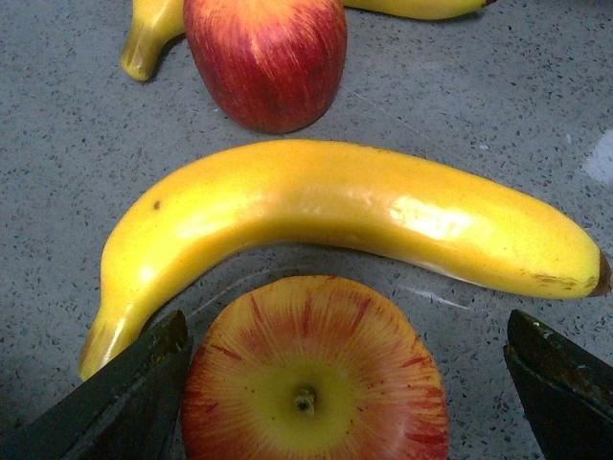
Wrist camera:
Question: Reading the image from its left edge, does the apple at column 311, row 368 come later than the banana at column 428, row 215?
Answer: no

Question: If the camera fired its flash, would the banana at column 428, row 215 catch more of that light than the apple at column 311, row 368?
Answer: no

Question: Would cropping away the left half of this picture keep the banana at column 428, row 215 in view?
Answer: yes

